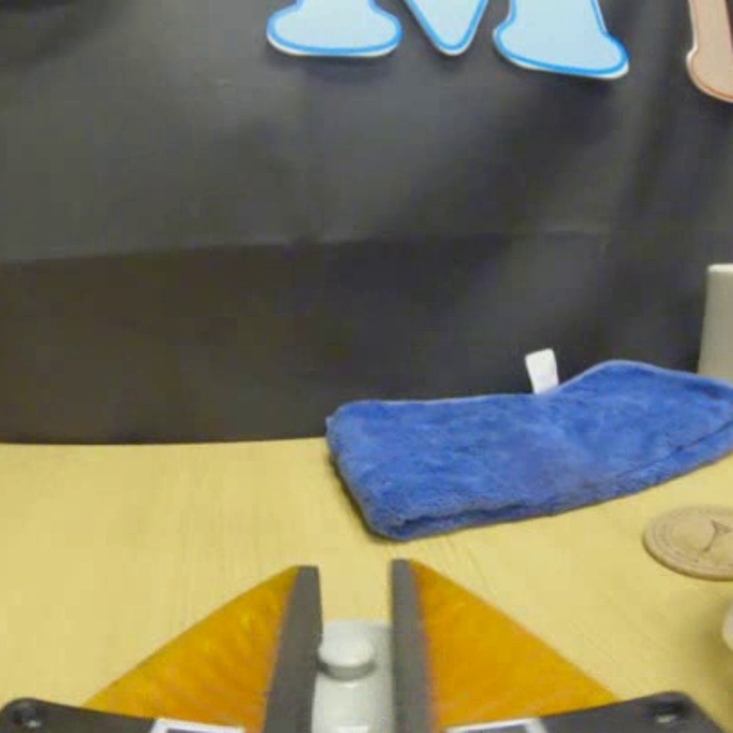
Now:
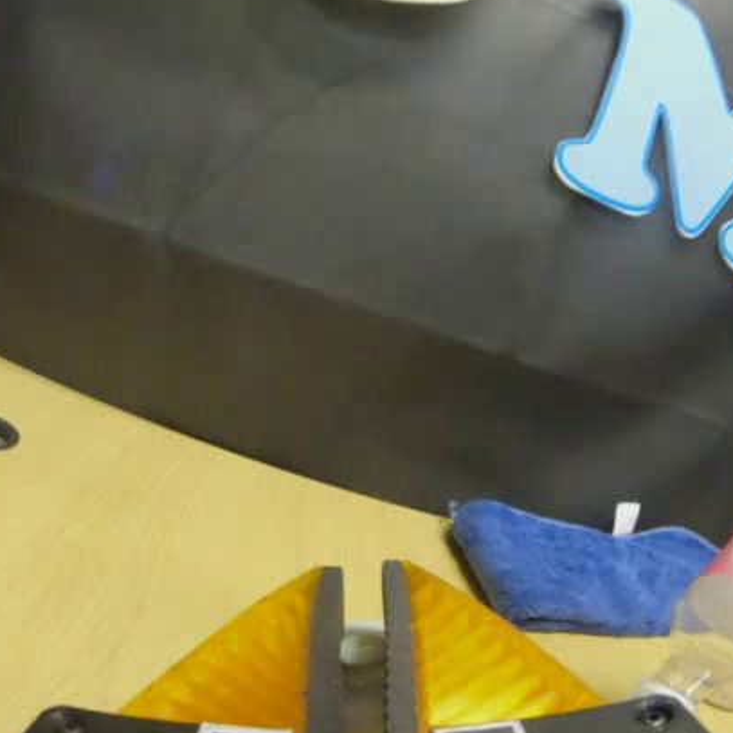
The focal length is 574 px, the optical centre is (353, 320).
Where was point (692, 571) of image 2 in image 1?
[642, 406]
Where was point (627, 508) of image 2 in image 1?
[539, 359]
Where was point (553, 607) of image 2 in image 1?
[431, 501]
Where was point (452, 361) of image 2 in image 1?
[249, 272]
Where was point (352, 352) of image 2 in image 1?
[144, 302]
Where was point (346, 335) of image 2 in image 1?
[131, 288]
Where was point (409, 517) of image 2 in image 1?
[285, 450]
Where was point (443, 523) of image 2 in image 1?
[323, 444]
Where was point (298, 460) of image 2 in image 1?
[156, 429]
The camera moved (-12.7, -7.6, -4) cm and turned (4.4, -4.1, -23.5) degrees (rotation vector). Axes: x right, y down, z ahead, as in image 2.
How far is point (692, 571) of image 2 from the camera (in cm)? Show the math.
Match in image 1: (642, 406)
Lens distortion: too large to triangulate
Depth ≈ 48.1 cm
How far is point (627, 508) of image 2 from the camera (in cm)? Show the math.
Match in image 1: (539, 359)
Lens distortion: too large to triangulate
Depth ≈ 56.4 cm
